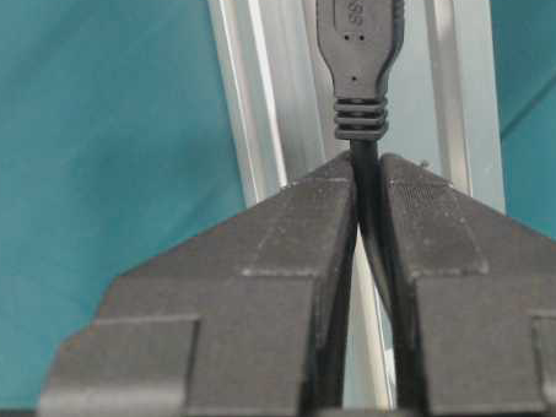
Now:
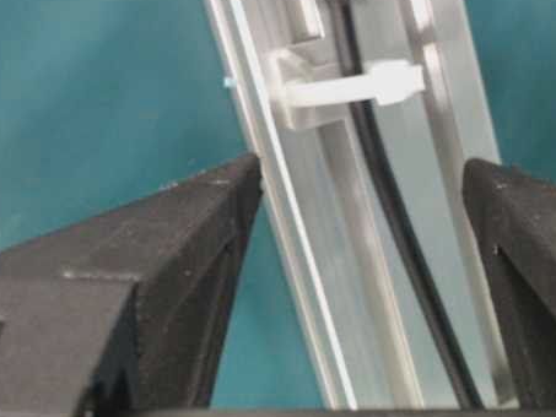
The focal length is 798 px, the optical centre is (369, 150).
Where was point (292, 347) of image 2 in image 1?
[217, 146]
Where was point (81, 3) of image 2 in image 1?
out of view
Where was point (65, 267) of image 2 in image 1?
on the gripper
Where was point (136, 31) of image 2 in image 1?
out of view
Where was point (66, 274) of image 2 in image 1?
on the gripper
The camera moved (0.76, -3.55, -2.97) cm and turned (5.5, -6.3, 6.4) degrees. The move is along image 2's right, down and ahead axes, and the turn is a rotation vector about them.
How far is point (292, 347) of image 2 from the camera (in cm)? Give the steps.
In image 1: (217, 146)
Lens distortion: small
With the camera's turn undone = (217, 146) rotated by (-5.5, 6.3, -6.4) degrees = (311, 234)
Disparity in y = 234 - 347 = -113 px
Pixels from centre = 234 - 150 = 84 px
Depth = (focal length * move down - pixels from centre * move ahead) / disparity = (798 * (-3.55) - 84 * (-2.97)) / (-113) = (-2832.9 - (-249.48)) / (-113) = -2583.42 / (-113) = 22.9 cm
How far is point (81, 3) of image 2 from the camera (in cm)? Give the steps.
In image 1: out of view, so can't triangulate
Depth by eye: about 19.6 cm
